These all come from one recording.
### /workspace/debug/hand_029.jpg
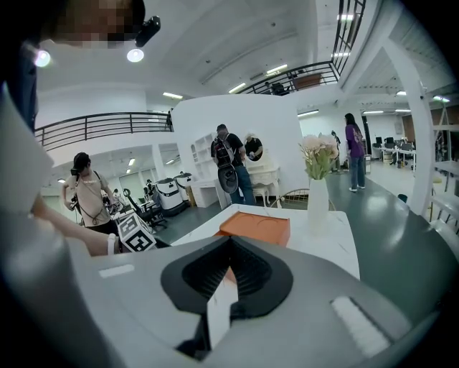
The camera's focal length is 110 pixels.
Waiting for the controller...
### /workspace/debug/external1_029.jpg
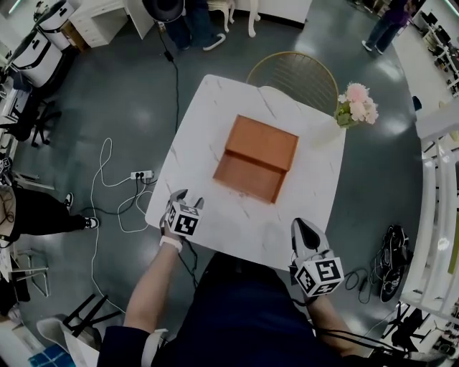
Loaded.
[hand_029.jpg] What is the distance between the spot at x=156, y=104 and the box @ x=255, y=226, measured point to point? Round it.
7.0m
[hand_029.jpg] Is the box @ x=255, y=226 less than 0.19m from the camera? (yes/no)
No
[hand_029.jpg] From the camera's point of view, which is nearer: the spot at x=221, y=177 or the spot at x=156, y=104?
The spot at x=221, y=177 is in front.
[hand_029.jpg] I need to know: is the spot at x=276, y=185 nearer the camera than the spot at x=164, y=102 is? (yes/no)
Yes
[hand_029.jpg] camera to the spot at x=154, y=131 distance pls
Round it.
About 3.2m.
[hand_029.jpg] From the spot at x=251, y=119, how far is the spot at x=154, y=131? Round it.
Estimated: 3.5m.
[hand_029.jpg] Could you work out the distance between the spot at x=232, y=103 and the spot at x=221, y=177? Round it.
That's roughly 1.8m.
